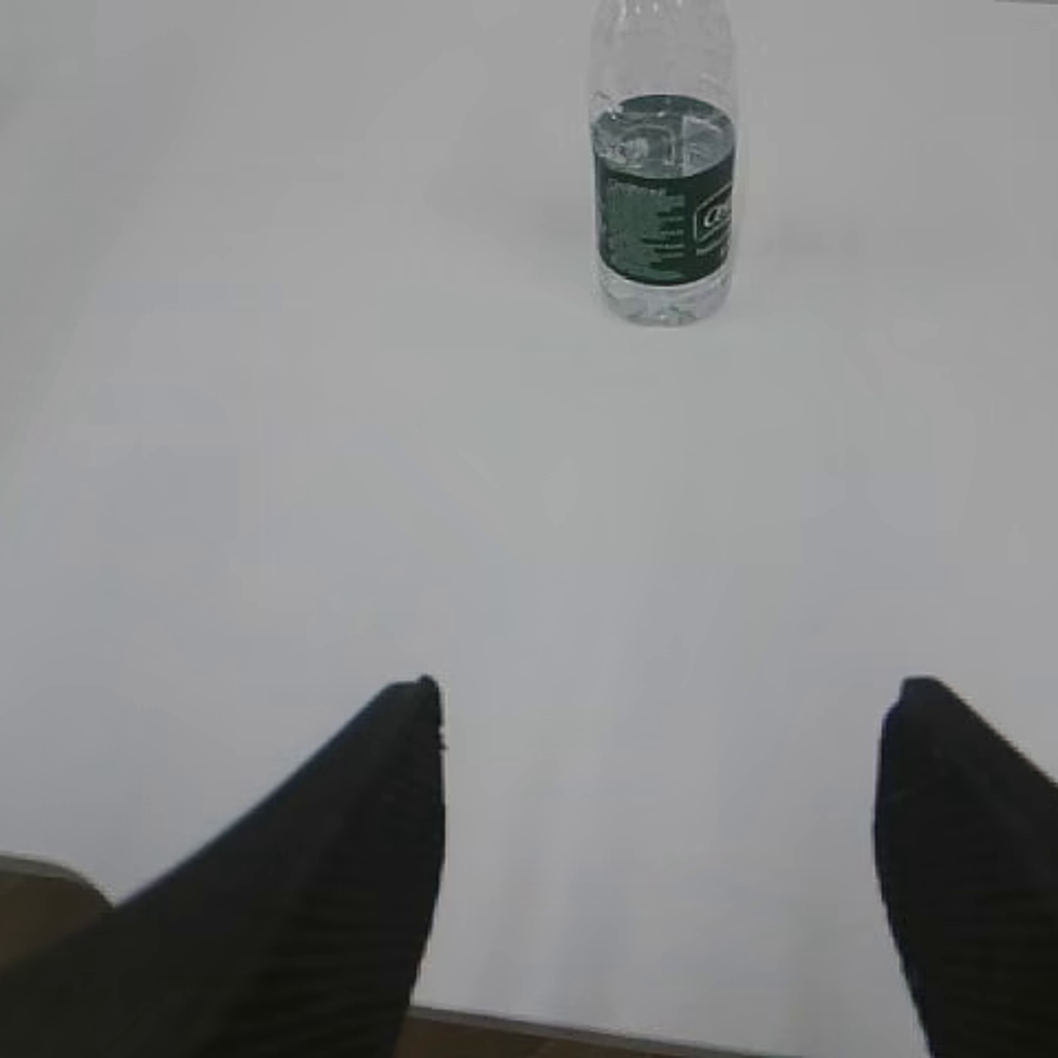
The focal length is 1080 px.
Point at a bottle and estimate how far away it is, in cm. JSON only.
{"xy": [662, 177], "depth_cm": 42.2}
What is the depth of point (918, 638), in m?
0.384
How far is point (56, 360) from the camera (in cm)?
46.8
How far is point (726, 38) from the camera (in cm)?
41.4
